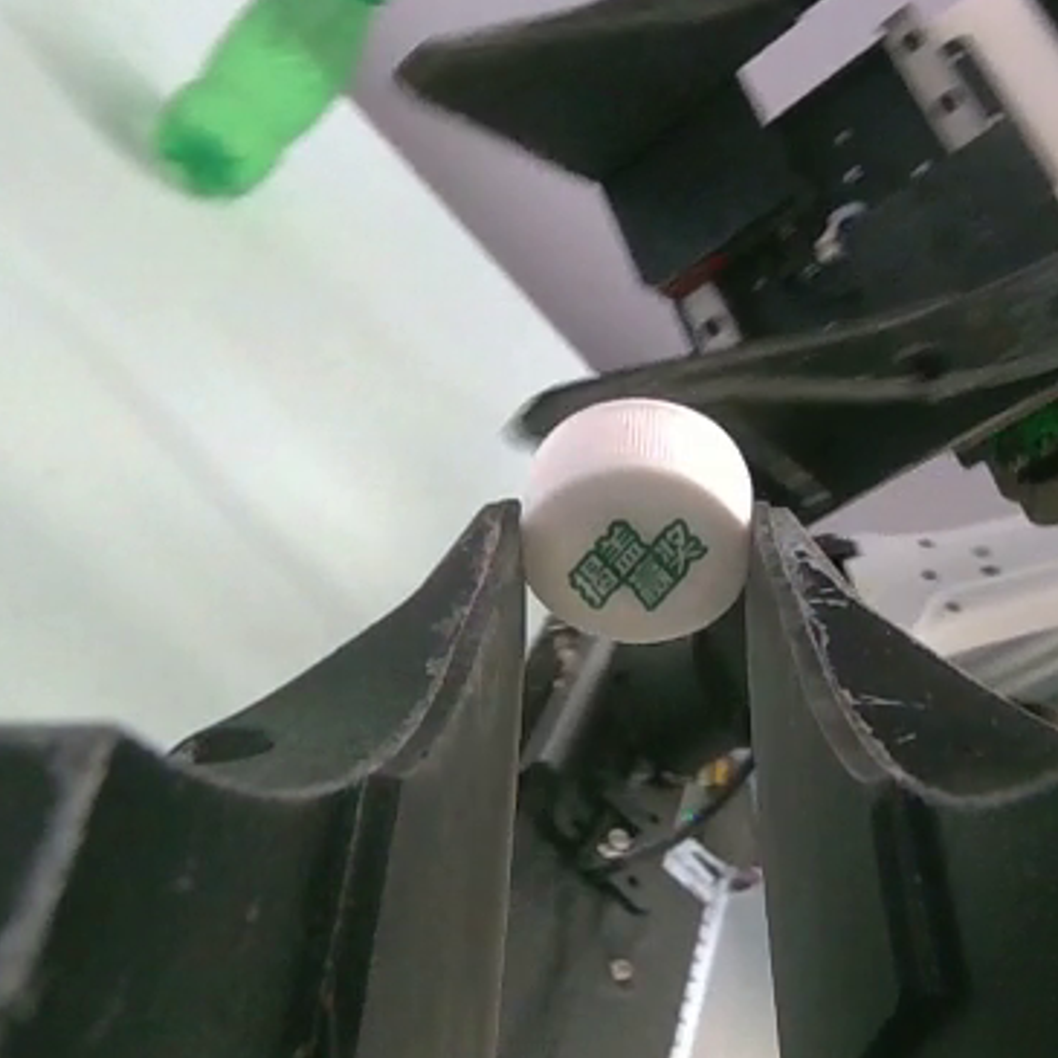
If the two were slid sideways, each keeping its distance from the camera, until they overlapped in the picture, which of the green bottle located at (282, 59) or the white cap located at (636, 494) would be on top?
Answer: the white cap
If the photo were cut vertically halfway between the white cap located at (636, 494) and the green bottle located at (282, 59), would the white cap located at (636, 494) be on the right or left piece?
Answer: right
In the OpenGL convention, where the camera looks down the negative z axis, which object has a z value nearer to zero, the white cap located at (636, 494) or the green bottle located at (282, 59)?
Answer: the white cap
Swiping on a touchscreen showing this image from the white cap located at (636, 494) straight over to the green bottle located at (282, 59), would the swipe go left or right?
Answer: left
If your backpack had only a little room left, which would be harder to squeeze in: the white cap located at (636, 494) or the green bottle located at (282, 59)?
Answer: the green bottle
